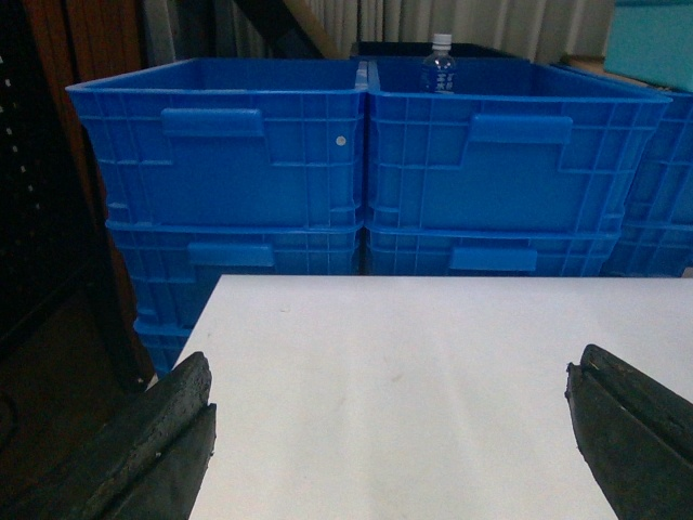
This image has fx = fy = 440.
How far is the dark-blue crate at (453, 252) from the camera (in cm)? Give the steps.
Physical size ~ 30.0 cm
Edges: (367, 250), (608, 257)
Apparent size = sqrt((608 - 367)**2 + (257 - 250)**2) = 241 px
Distance = focal length * physical size / apparent size = 440 * 30.0 / 241 = 54.8 cm
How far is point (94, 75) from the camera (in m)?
0.81
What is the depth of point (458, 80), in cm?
82.9
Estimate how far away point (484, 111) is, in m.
0.45
